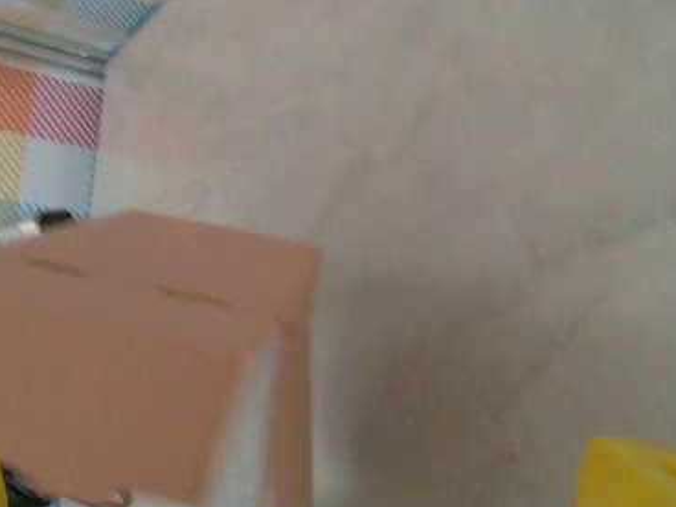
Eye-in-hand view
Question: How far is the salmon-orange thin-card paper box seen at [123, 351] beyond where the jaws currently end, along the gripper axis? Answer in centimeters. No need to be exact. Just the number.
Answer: 6

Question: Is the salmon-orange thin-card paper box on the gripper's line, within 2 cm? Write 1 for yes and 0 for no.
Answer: 0

